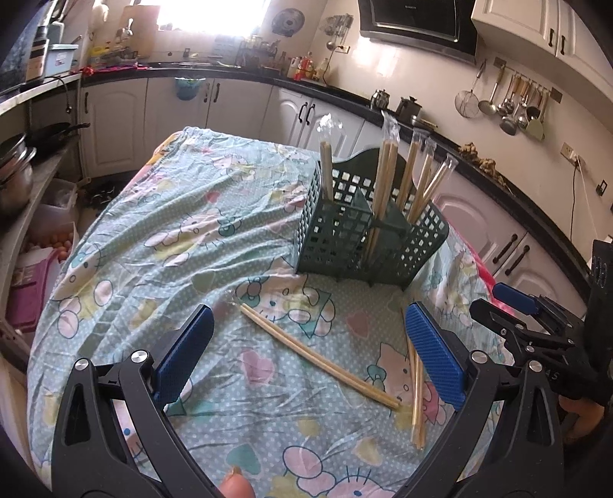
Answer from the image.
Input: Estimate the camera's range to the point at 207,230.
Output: 29.7 cm.
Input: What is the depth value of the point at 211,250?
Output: 27.2 cm.
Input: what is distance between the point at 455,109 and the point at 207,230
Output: 140.1 cm.
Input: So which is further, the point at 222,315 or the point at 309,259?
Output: The point at 309,259.
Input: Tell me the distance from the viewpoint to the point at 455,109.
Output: 97.7 cm.
